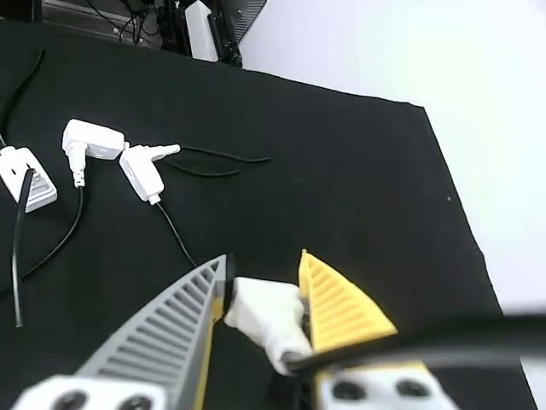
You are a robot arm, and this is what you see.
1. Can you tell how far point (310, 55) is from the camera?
1054 mm.
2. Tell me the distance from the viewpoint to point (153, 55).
465 mm.
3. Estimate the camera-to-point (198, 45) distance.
1365 mm.
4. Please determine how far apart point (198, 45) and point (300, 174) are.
1031 mm.
